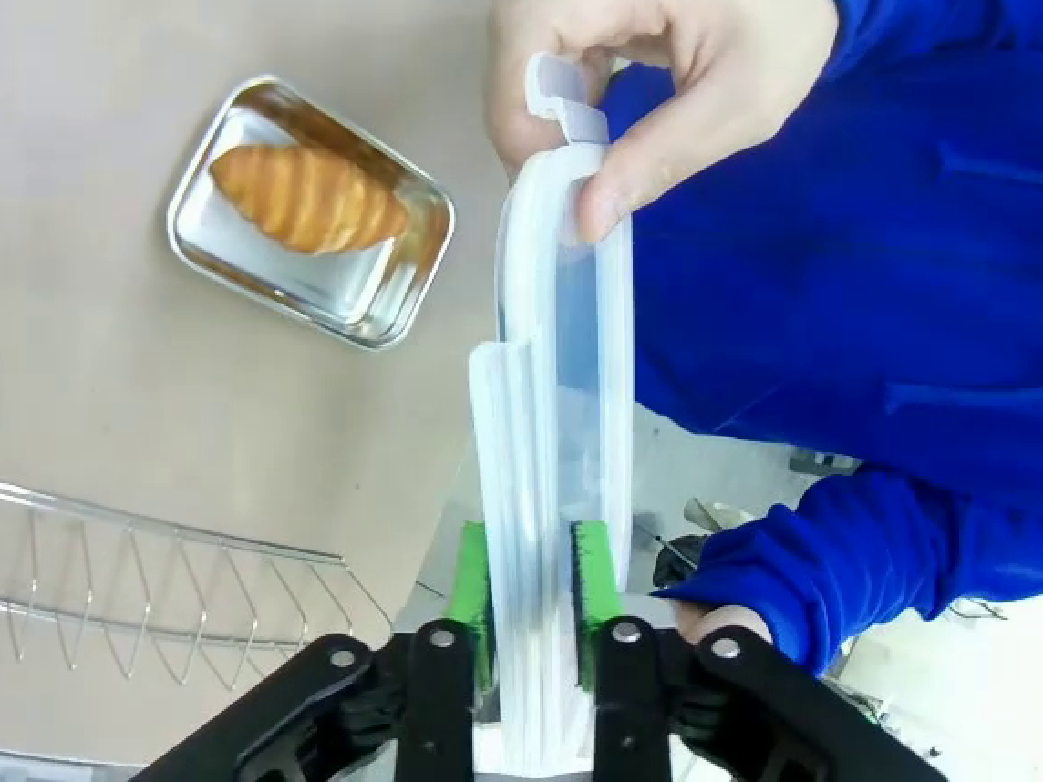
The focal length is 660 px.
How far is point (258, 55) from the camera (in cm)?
40.2
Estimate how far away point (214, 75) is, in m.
0.39
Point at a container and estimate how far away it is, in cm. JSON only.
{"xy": [360, 298], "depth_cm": 49.1}
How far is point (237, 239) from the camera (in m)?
0.42
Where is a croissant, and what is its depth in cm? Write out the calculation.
Position in the image: (307, 197)
Endpoints: (309, 146), (309, 252)
Apparent span = 252 - 146 = 106 px
True span ≈ 7.1 cm
Distance = focal length * true span / apparent span = 660 * 7.1 / 106 = 44.2 cm
